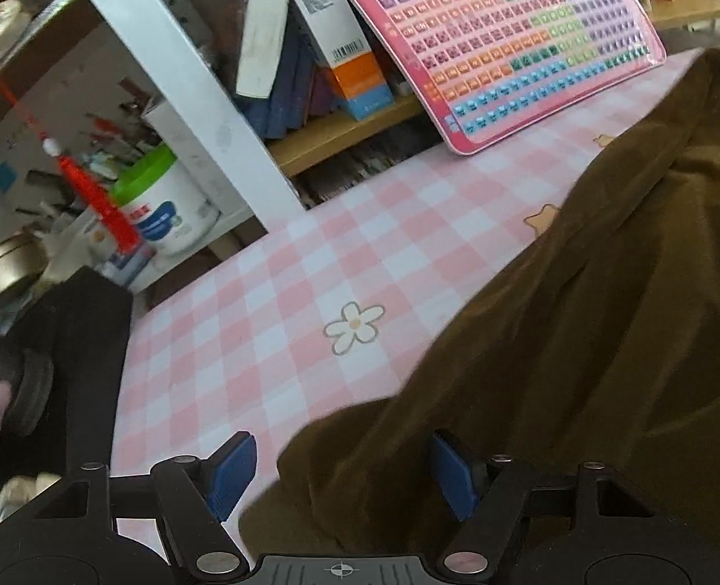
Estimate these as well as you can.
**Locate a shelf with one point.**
column 343, row 133

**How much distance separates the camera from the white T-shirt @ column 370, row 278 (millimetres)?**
no white T-shirt in this image

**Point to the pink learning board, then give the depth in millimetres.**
column 490, row 37, 303mm

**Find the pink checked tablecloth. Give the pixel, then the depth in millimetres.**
column 252, row 342, 283mm

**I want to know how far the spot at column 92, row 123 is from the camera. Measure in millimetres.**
about 440mm

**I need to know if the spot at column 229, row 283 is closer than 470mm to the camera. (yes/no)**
yes

